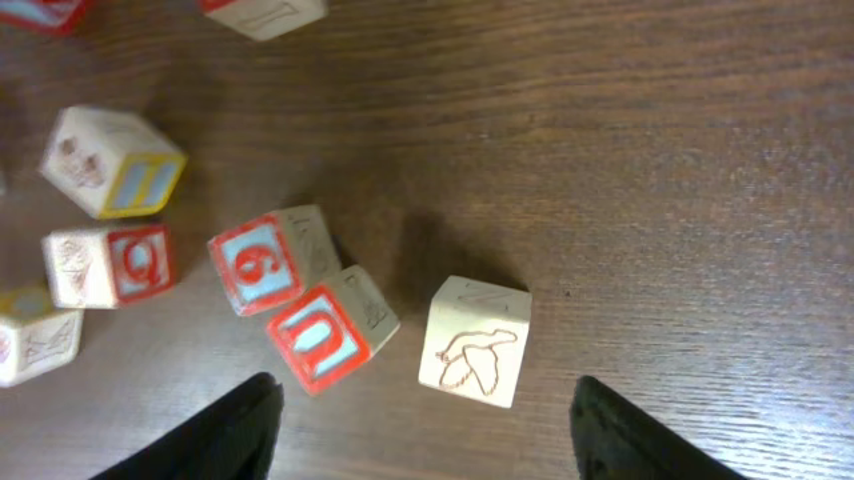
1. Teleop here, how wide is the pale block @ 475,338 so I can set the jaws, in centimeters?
2.9 centimeters wide.
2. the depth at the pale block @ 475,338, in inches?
Maybe 5.2 inches.
